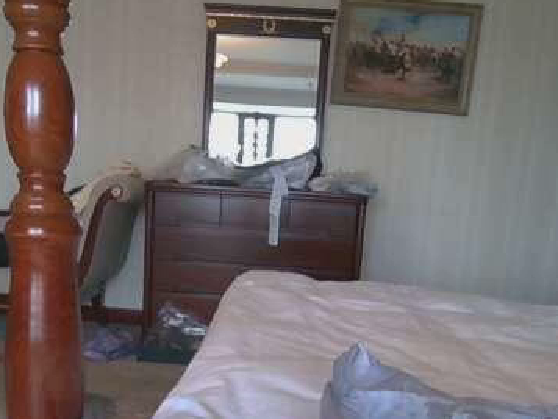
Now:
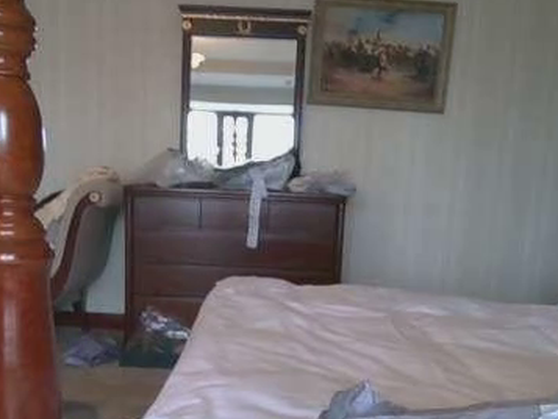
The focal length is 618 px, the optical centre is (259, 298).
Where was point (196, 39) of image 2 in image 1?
[220, 38]
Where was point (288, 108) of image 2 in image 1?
[309, 110]
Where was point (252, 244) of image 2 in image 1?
[272, 242]
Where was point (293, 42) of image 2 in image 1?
[317, 43]
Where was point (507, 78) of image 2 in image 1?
[532, 81]
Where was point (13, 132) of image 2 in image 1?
[45, 106]
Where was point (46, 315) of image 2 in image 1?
[72, 290]
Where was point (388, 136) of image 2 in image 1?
[410, 138]
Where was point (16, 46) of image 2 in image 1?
[51, 20]
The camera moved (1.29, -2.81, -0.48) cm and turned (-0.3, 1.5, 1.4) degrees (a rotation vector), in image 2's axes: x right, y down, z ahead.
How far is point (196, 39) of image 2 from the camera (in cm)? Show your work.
Same point in image 1: (220, 38)
Lens distortion: small
Corrected for the turn = (220, 38) rotated by (0.3, -1.5, -1.4) degrees = (197, 35)
Parallax in y = 35 - 39 = -4 px, too small to triangulate
Estimated depth: about 353.7 cm
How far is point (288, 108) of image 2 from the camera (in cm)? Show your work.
Same point in image 1: (309, 110)
Lens distortion: small
Corrected for the turn = (309, 110) rotated by (0.3, -1.5, -1.4) degrees = (288, 106)
Parallax in y = 106 - 108 = -2 px, too small to triangulate
Estimated depth: about 361.2 cm
